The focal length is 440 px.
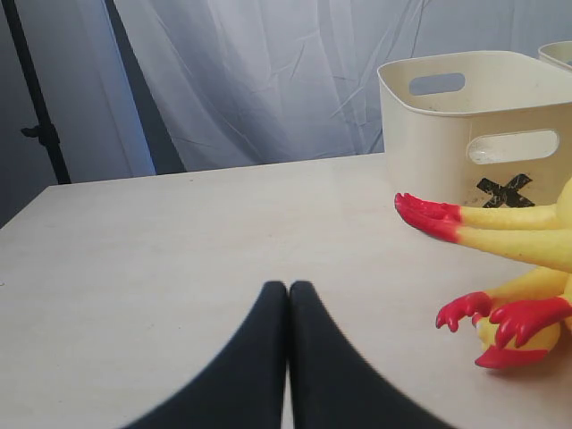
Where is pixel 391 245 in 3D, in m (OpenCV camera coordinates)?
(0.114, 0.055, 0.471)

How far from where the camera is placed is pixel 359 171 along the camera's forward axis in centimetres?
63.9

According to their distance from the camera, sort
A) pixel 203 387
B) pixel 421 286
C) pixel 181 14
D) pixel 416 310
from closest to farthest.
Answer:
pixel 203 387 → pixel 416 310 → pixel 421 286 → pixel 181 14

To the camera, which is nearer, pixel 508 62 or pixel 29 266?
pixel 29 266

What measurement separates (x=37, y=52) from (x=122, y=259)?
63.4 centimetres

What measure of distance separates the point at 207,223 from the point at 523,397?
0.38m

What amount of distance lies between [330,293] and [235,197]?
244mm

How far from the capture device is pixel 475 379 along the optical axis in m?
0.32

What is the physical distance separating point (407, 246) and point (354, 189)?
0.15 m

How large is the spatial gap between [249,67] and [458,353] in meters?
0.62

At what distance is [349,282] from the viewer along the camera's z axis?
425mm

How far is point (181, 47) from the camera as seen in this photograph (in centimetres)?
83.9

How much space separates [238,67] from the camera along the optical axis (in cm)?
81.9

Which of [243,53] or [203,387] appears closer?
[203,387]

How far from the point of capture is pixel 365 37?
743mm

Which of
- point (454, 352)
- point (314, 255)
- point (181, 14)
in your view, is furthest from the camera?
point (181, 14)

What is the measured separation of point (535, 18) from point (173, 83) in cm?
65.6

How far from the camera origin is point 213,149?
3.222ft

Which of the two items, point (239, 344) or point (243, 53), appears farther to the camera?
point (243, 53)

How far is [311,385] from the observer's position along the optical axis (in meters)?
0.07

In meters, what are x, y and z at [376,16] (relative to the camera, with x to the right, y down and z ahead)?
(0.150, -0.290, 0.723)

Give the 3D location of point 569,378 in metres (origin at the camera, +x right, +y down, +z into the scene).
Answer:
(0.199, 0.129, 0.309)

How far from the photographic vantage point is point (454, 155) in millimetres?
404
